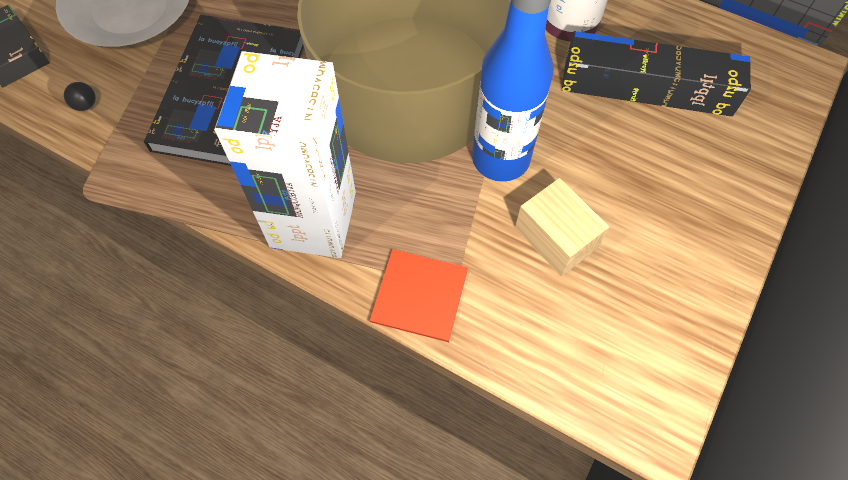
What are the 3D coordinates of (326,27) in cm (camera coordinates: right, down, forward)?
(-10.2, -22.2, 72.1)

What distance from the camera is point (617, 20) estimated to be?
2.575 feet

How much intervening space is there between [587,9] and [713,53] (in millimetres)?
136

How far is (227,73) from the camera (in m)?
0.725

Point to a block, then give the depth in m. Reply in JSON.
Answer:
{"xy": [560, 226], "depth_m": 0.620}

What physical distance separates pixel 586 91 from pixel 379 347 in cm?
68.2

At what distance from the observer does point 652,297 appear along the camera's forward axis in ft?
2.092

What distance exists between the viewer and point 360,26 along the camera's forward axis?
30.24 inches

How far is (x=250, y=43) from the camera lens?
2.437ft

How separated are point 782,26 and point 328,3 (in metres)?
0.728

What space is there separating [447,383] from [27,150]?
100.1cm

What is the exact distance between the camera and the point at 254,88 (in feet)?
1.629

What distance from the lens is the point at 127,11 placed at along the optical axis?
0.783 m

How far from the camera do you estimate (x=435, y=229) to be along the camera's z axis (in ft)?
2.187

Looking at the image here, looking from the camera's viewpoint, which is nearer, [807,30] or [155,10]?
[155,10]

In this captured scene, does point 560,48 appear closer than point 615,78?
No

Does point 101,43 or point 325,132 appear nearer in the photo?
point 325,132

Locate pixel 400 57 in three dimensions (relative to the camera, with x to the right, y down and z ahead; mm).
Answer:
(-26, -199, 754)
